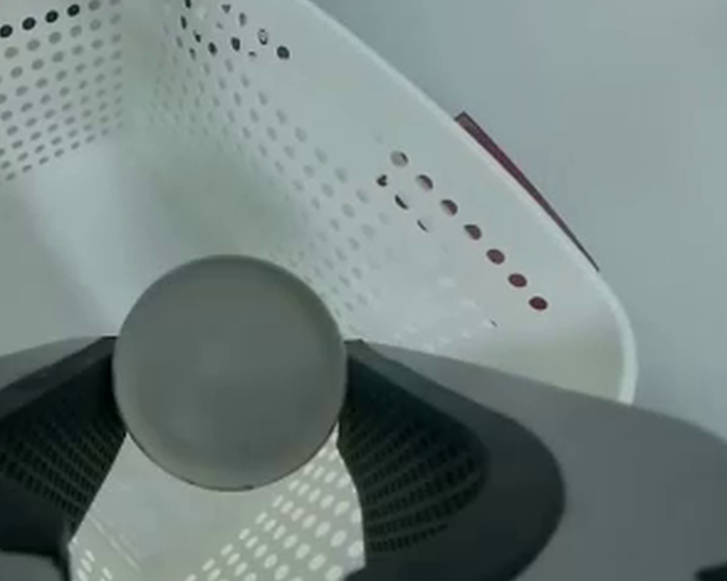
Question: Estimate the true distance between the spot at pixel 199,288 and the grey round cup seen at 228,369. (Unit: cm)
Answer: around 1.8 cm

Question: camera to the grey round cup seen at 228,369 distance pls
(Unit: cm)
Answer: around 7.5 cm

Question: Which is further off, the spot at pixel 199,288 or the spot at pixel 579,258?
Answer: the spot at pixel 579,258

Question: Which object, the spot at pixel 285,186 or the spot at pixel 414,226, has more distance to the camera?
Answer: the spot at pixel 285,186

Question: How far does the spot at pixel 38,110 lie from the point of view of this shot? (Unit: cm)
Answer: around 16.7 cm

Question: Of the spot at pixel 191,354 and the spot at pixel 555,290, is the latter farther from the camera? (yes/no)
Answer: yes

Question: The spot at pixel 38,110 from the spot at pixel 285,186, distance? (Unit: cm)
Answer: around 18.5 cm

